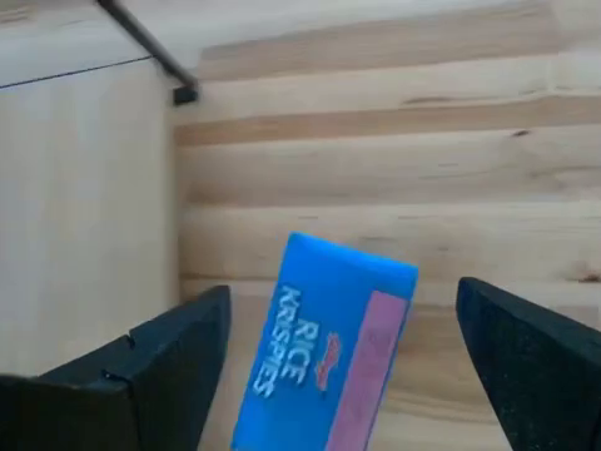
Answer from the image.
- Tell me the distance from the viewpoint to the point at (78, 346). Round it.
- The depth is 23 cm.
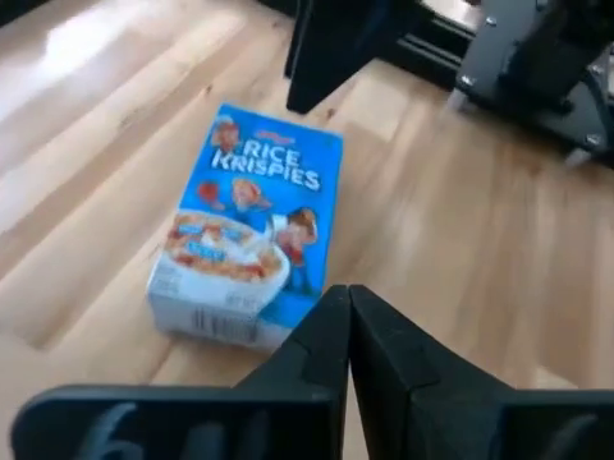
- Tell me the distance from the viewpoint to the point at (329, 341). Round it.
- The depth is 7 cm.
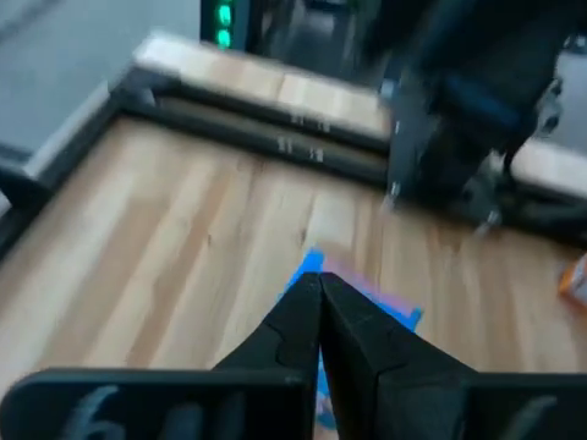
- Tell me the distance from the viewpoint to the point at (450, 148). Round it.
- The depth is 39 cm.
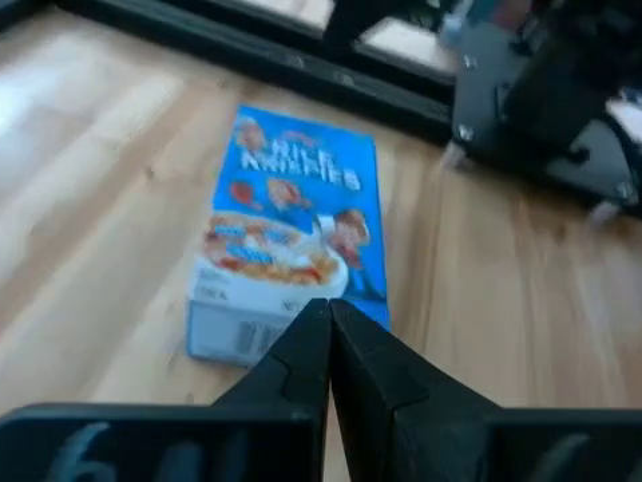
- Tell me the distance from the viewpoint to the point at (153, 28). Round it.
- The depth is 28 cm.
